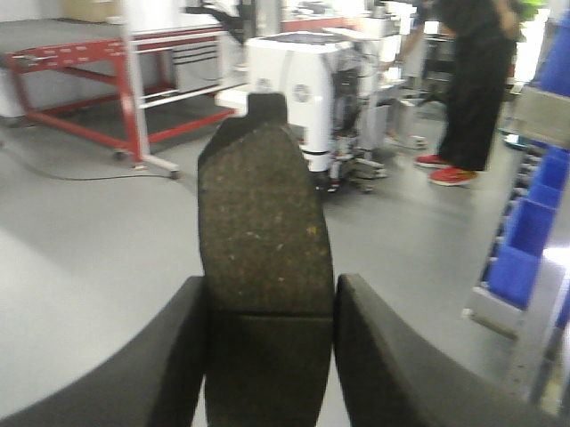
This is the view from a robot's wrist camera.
**Please report the distance between the lens and the spot at [372, 144].**
2.85 m

**Roughly how far is the spot at [232, 221] from the spot at [445, 263] in the actual scene?**
1.88 m

**What depth would a depth sensor at the camera report for the spot at [375, 235]?**
2.02 m

**What's the depth of the spot at [150, 249] in this frame?**
2.02 m

**Which is nearest the camera out of the spot at [35, 177] and the spot at [445, 263]?**
the spot at [445, 263]

